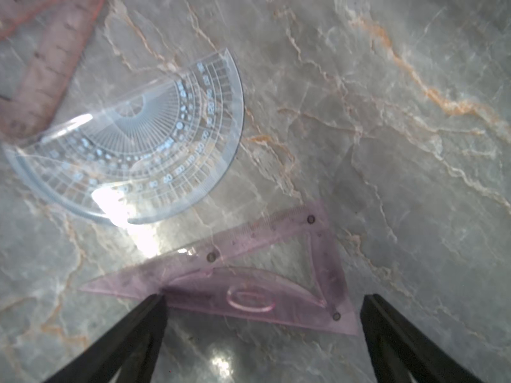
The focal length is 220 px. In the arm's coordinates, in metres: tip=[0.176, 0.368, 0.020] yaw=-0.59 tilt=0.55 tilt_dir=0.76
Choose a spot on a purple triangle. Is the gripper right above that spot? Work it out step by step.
Purple triangle: at (253, 265)
Where the gripper would land: (260, 298)
Error right in the picture ≈ -0.003 m
Error up in the picture ≈ 0.015 m
Picture right, in the arm's axes = (cos(yaw), sin(yaw)) = (cos(-0.59), sin(-0.59)) = (0.831, -0.556)
Picture up, in the arm's axes = (-sin(yaw), cos(yaw)) = (0.556, 0.831)
Move = error right * picture right + error up * picture up = -0.003 * (0.831, -0.556) + 0.015 * (0.556, 0.831) = (0.006, 0.014) m
Goal = tip + move = (0.176, 0.368) + (0.006, 0.014) = (0.182, 0.382) m
Length of the move = sqrt(0.006^2 + 0.014^2) = 0.015 m
Lined up (within 0.02 m)? 0.015 < 0.02, so yes
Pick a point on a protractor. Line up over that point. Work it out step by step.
Protractor: at (133, 142)
Where the gripper would land: (260, 298)
Error right in the picture ≈ -0.061 m
Error up in the picture ≈ 0.069 m
Picture right, in the arm's axes = (cos(yaw), sin(yaw)) = (cos(-0.59), sin(-0.59)) = (0.831, -0.556)
Picture up, in the arm's axes = (-sin(yaw), cos(yaw)) = (0.556, 0.831)
Move = error right * picture right + error up * picture up = -0.061 * (0.831, -0.556) + 0.069 * (0.556, 0.831) = (-0.012, 0.091) m
Goal = tip + move = (0.176, 0.368) + (-0.012, 0.091) = (0.164, 0.459) m
Length of the move = sqrt((-0.012)^2 + 0.091^2) = 0.092 m
Lined up to begin with (within 0.02 m)? 0.092 >= 0.02, so no
